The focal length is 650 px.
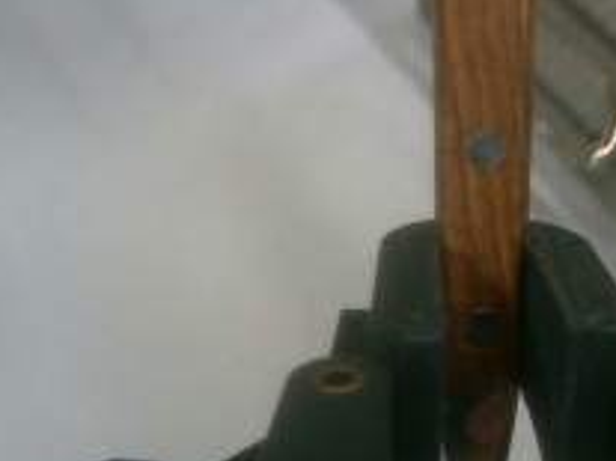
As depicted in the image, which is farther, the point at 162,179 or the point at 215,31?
the point at 215,31

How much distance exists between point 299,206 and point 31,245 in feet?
0.348

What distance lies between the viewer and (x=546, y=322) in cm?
7.7

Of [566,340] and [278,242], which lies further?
[278,242]

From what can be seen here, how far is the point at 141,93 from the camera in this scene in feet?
0.958

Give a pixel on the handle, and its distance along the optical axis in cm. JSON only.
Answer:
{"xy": [483, 96], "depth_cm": 7.7}

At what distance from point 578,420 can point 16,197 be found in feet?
0.859

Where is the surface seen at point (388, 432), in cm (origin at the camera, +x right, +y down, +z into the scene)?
(0.8, 1.9, 6.0)

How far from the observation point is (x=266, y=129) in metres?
0.269

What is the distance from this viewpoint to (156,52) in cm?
30.0

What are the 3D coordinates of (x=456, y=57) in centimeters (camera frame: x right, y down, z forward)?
(1.8, -2.1, 7.7)

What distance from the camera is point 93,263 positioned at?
262mm

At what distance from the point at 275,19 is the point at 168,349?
149 millimetres

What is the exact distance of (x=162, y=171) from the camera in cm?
27.3

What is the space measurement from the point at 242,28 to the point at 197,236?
10.0 centimetres

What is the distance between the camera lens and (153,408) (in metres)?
0.233

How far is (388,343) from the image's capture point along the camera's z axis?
0.072 meters

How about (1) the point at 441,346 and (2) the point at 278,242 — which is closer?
(1) the point at 441,346
